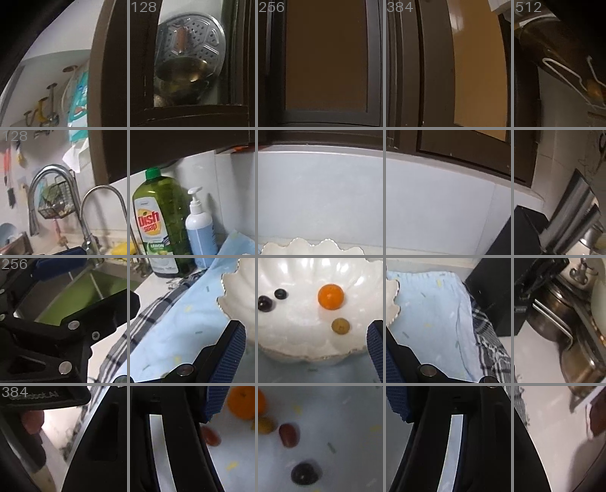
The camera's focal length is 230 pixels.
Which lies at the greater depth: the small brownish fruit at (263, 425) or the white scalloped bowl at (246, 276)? The white scalloped bowl.
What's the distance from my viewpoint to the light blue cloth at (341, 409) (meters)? 0.247 metres.
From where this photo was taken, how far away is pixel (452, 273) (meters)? 0.425 metres.
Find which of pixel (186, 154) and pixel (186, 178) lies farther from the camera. Pixel (186, 178).
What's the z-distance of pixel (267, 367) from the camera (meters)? 0.302 metres.
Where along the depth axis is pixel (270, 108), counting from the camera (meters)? 0.483 metres.
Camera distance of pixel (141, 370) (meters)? 0.263 metres.
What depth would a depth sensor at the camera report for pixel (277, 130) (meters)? 0.503 metres.
